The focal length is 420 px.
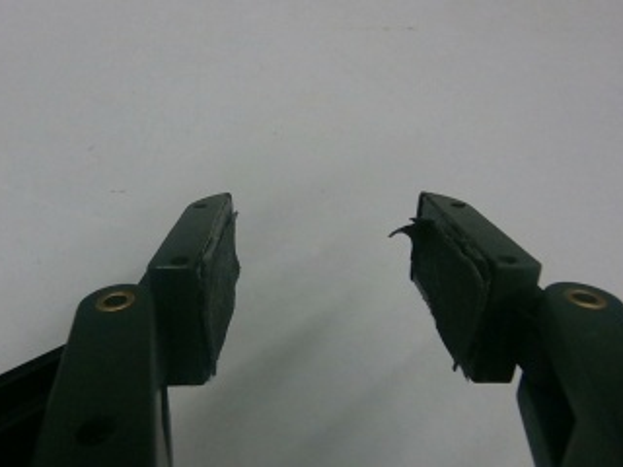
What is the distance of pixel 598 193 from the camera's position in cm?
19.6

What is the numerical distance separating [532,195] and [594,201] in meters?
0.03

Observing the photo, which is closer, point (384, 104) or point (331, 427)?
point (331, 427)

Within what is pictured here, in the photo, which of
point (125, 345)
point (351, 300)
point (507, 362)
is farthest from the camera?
point (351, 300)

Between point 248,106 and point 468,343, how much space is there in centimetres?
14.8

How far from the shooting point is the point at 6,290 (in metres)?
0.14

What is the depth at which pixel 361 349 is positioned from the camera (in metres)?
0.14

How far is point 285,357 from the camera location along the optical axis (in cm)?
13.9

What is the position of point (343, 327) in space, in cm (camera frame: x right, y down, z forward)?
(1.1, 3.3, 14.7)

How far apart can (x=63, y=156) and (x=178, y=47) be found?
0.266ft

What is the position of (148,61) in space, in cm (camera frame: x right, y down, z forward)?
(-7.8, -8.3, 19.9)

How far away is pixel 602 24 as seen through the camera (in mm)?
271

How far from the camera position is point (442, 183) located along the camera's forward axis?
0.19 meters

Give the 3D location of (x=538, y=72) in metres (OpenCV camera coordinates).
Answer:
(0.125, -0.088, 0.236)

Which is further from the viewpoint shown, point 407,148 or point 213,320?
point 407,148

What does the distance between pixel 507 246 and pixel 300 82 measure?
0.15 m

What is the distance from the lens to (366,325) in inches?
5.84

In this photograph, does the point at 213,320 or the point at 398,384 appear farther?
the point at 398,384

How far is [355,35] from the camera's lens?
23.1 centimetres

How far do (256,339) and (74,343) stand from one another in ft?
0.27

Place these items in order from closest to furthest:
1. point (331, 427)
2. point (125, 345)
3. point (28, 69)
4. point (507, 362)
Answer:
point (125, 345), point (507, 362), point (331, 427), point (28, 69)

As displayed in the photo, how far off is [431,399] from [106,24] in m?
0.23

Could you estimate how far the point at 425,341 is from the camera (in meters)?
0.15
